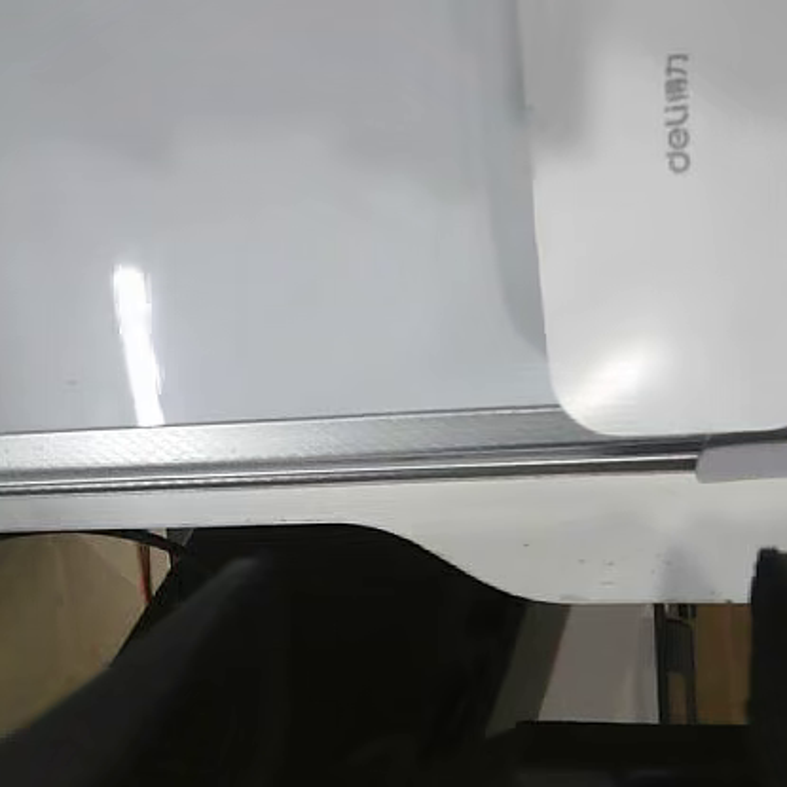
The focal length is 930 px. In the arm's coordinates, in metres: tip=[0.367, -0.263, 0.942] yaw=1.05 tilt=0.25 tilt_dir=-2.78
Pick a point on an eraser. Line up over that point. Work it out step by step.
Eraser: pixel (687, 211)
Spot straight below the gripper: (581, 431)
Offset right in the picture ≈ 0.020 m
Offset up in the picture ≈ 0.048 m
Picture right, in the arm's axes = (cos(yaw), sin(yaw)) = (cos(1.05), sin(1.05)) = (0.498, 0.867)
Picture up, in the arm's axes = (-sin(yaw), cos(yaw)) = (-0.867, 0.498)
Move = offset right × picture right + offset up × picture up = 0.020 × (0.498, 0.867) + 0.048 × (-0.867, 0.498) = (-0.032, 0.041) m
New position = tip + move = (0.367, -0.263) + (-0.032, 0.041) = (0.335, -0.222) m
Length of the move = √((-0.032)² + 0.041²) = 0.052 m
Lined up already (within 0.02 m)? 0.052 ≥ 0.02, so no
